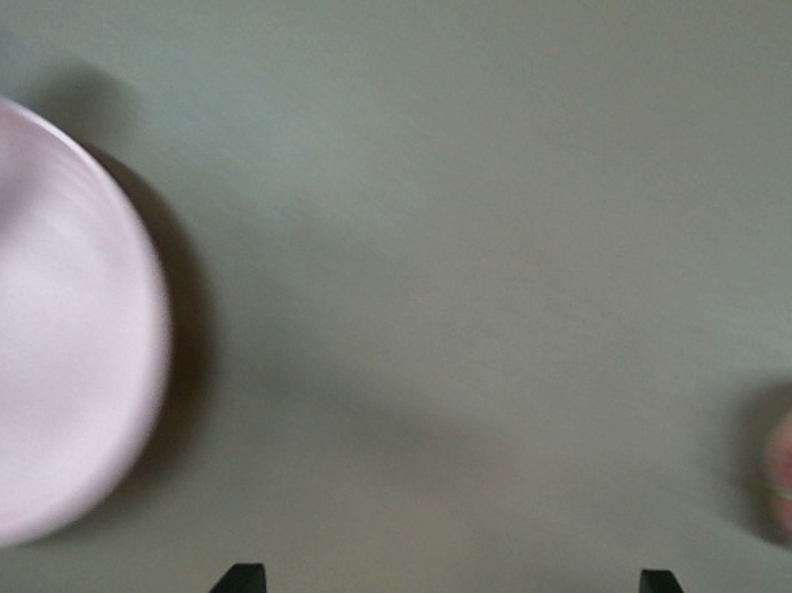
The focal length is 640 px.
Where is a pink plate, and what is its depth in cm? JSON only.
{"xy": [66, 289], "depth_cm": 28.7}
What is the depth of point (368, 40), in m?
0.281
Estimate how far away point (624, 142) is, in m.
0.277
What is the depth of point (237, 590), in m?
0.134
